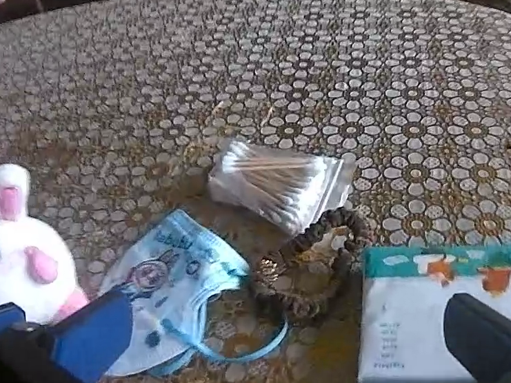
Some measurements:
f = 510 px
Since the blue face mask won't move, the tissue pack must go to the left in the image to meet it.
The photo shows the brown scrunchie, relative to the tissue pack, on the left.
